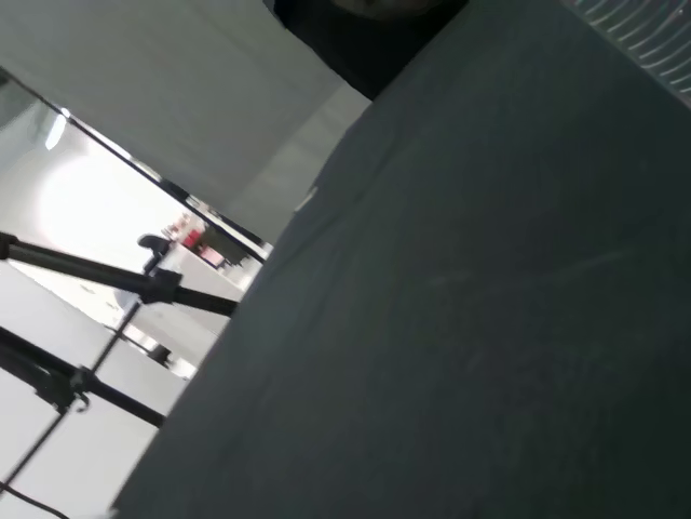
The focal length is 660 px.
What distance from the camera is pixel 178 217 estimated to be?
745.5 centimetres

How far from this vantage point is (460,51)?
22.89 inches

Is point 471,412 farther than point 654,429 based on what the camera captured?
Yes

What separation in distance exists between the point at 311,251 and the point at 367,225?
116 millimetres

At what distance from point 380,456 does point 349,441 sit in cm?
3.0

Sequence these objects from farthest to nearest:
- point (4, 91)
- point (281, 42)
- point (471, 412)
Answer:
1. point (4, 91)
2. point (281, 42)
3. point (471, 412)

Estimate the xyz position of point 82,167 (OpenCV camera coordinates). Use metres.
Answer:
(-2.885, -1.015, 7.218)

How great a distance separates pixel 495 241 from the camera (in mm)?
263

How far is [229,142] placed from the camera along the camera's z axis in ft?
6.873

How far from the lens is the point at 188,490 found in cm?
38.8

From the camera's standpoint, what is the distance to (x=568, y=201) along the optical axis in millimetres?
234

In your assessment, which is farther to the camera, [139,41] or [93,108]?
[93,108]

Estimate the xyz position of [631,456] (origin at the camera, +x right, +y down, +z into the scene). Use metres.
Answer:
(0.059, 0.041, 0.139)

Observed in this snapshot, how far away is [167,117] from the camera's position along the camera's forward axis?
6.834 feet

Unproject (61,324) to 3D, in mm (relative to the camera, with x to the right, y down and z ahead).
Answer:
(-1019, 229, 2360)

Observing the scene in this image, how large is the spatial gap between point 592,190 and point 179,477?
12.51 inches

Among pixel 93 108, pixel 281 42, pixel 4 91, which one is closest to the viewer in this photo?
pixel 281 42

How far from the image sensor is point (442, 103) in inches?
19.99

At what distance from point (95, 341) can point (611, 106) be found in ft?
7.941

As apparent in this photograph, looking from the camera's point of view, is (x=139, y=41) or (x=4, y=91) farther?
(x=4, y=91)

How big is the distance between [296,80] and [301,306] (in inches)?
62.42

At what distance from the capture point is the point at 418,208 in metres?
0.378

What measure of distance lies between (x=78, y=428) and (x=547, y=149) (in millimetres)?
2022
